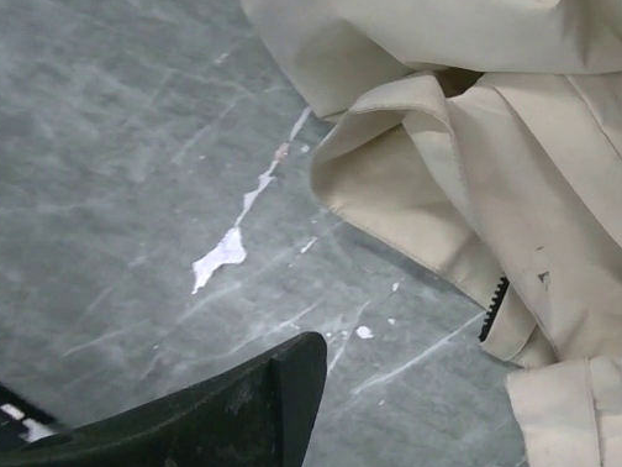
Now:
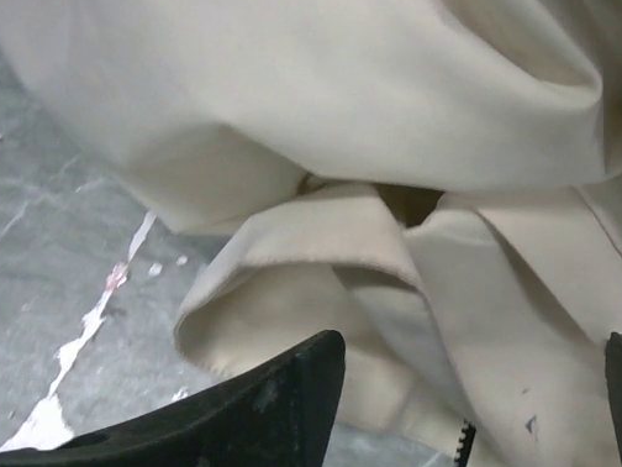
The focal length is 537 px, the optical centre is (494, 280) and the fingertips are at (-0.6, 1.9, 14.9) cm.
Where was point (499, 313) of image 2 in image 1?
[514, 173]
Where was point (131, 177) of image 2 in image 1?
[295, 69]
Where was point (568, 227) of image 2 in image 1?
[562, 108]
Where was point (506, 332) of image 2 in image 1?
[521, 192]
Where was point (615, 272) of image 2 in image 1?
[602, 150]
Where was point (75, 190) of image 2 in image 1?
[264, 91]
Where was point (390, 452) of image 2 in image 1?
[448, 304]
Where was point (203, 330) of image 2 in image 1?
[327, 178]
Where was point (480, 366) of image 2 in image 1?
[502, 216]
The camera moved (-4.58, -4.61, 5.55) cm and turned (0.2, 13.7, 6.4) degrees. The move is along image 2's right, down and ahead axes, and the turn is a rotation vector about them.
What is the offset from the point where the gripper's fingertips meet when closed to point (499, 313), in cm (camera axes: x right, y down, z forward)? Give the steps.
In image 1: (514, 173)
Lens distortion: small
Without the rotation = (514, 173) rotated by (-0.2, -13.7, -6.4) degrees = (372, 178)
Parallax in y = 178 - 313 = -135 px
Pixels from centre = 178 - 280 = -102 px
Depth = (focal length * move down - pixels from centre * move ahead) / parallax = (537 * (-4.61) - (-102) * 5.55) / (-135) = (-2475.57 - (-566.1)) / (-135) = -1909.47 / (-135) = 14.1 cm
Right of the camera = (x - centre x) * depth / focal length = (499 - 494) * 14.1 / 537 = 0.1 cm
Down from the camera = (y - centre y) * depth / focal length = (313 - 280) * 14.1 / 537 = 0.9 cm
From the fingertips = (right, down, depth) - fingertips = (0.1, 0.9, 14.1) - (-0.6, 1.9, 14.9) = (0.7, -1.0, -0.8) cm
Between the fingers? maybe
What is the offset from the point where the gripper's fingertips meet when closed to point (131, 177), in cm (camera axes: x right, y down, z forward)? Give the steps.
In image 1: (295, 69)
Lens distortion: small
Without the rotation = (295, 69) rotated by (-0.2, -13.7, -6.4) degrees = (105, 77)
Parallax in y = 77 - 177 = -100 px
Pixels from centre = 77 - 280 = -203 px
Depth = (focal length * move down - pixels from centre * move ahead) / parallax = (537 * (-4.61) - (-203) * 5.55) / (-100) = (-2475.57 - (-1126.65)) / (-100) = -1348.92 / (-100) = 13.5 cm
Right of the camera = (x - centre x) * depth / focal length = (131 - 494) * 13.5 / 537 = -9.1 cm
Down from the camera = (y - centre y) * depth / focal length = (177 - 280) * 13.5 / 537 = -2.6 cm
From the fingertips = (right, down, depth) - fingertips = (-9.1, -2.6, 13.5) - (-0.6, 1.9, 14.9) = (-8.5, -4.5, -1.4) cm
Between the fingers? no
